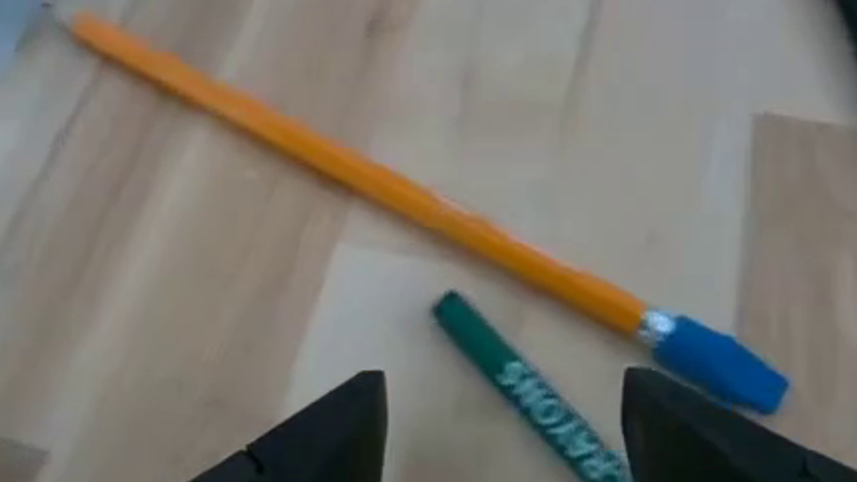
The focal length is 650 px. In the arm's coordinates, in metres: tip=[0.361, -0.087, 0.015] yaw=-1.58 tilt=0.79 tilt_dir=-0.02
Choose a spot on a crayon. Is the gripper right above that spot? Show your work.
Crayon: pixel (543, 419)
Where the gripper would land: (499, 430)
Gap right in the image ≈ 0.008 m
Gap up in the image ≈ 0.000 m
Image right, in the arm's axes = (cos(yaw), sin(yaw)) = (cos(-1.58), sin(-1.58)) = (-0.009, -1.000)
Image up, in the arm's axes = (-sin(yaw), cos(yaw)) = (1.000, -0.009)
Move = gap right × image right + gap up × image up = 0.008 × (-0.009, -1.000) + 0.000 × (1.000, -0.009) = (0.000, -0.008) m
New position = tip + move = (0.361, -0.087) + (0.000, -0.008) = (0.361, -0.095) m
Distance to move = √(0.000² + (-0.008)²) = 0.008 m
Lined up (within 0.02 m)? 0.008 < 0.02, so yes
